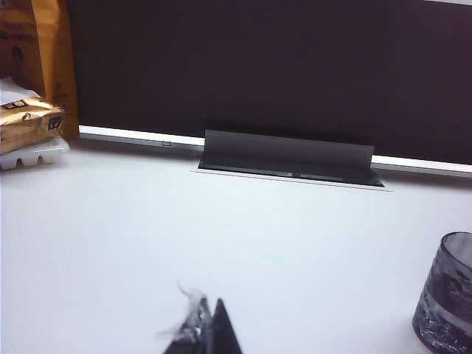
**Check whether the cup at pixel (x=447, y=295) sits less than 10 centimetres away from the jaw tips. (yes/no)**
No.

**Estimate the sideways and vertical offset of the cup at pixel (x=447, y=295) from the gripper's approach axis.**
18.7 centimetres right and 15.3 centimetres down.

